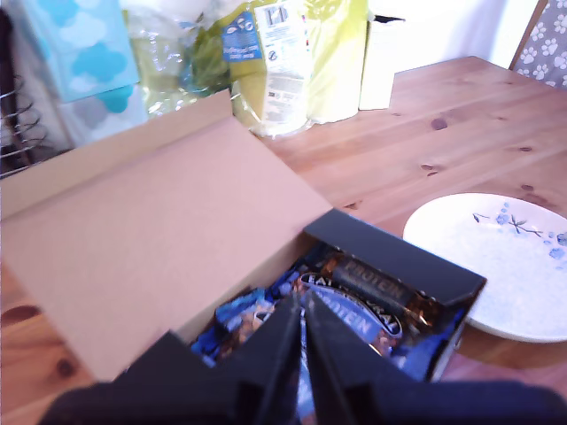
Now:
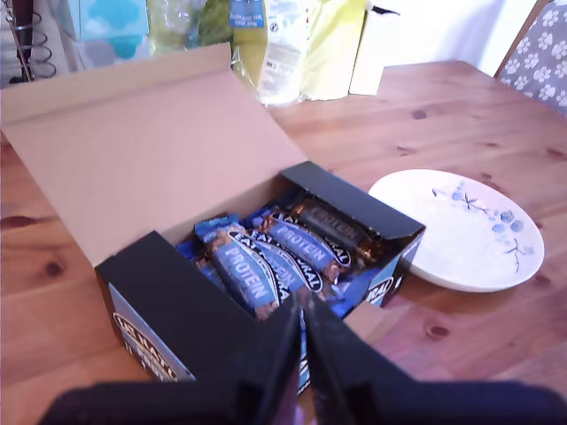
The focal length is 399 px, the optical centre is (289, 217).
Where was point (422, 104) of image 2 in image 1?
[440, 112]
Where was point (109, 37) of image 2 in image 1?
[97, 93]
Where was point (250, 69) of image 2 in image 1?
[252, 102]
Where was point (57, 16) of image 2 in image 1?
[39, 76]
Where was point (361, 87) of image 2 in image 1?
[371, 102]
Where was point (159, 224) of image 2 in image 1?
[173, 320]
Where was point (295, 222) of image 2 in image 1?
[328, 285]
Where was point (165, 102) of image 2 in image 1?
[165, 168]
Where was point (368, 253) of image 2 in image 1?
[420, 316]
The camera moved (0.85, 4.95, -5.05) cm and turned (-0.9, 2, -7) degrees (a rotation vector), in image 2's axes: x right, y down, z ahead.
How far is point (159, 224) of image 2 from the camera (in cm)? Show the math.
Same point in image 1: (173, 320)
Lens distortion: small
Corrected for the turn = (173, 320) rotated by (0.9, -2, 7) degrees = (147, 299)
Disparity in y = 299 - 224 = 75 px
Pixels from centre = 299 - 217 = 82 px
Depth = (focal length * move down - pixels from centre * move ahead) / disparity = (399 * 4.95 - 82 * (-5.05)) / 75 = (1975.05 - (-414.1)) / 75 = 2389.15 / 75 = 31.9 cm
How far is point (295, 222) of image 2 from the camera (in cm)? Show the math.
Same point in image 1: (328, 285)
Lens distortion: small
Corrected for the turn = (328, 285) rotated by (0.9, -2, 7) degrees = (306, 282)
Disparity in y = 282 - 222 = 60 px
Pixels from centre = 282 - 217 = 65 px
Depth = (focal length * move down - pixels from centre * move ahead) / disparity = (399 * 4.95 - 65 * (-5.05)) / 60 = (1975.05 - (-328.25)) / 60 = 2303.3 / 60 = 38.4 cm
